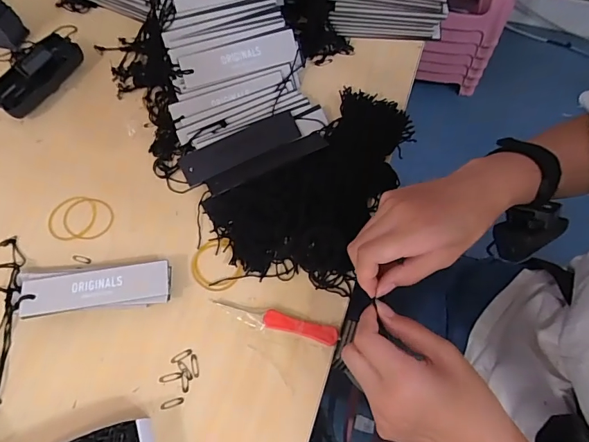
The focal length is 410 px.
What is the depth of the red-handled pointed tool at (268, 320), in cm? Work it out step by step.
Edges: (213, 302), (338, 333)
True size parallel to the image plane ~ 11.4 cm
Size in the image = sqrt((338 - 213)**2 + (333 - 302)**2) = 129 px
Depth = focal length * true size / size in the image = 410 * 11.4 / 129 = 36.2 cm
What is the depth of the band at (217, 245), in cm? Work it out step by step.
Edges: (202, 244), (226, 289)
True size parallel to the image plane ~ 4.8 cm
Size in the image = sqrt((226 - 202)**2 + (289 - 244)**2) = 51 px
Depth = focal length * true size / size in the image = 410 * 4.8 / 51 = 38.6 cm
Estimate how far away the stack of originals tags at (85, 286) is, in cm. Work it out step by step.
Edges: (20, 296), (170, 278)
True size parallel to the image plane ~ 13.7 cm
Size in the image = sqrt((170 - 20)**2 + (296 - 278)**2) = 151 px
Depth = focal length * true size / size in the image = 410 * 13.7 / 151 = 37.2 cm
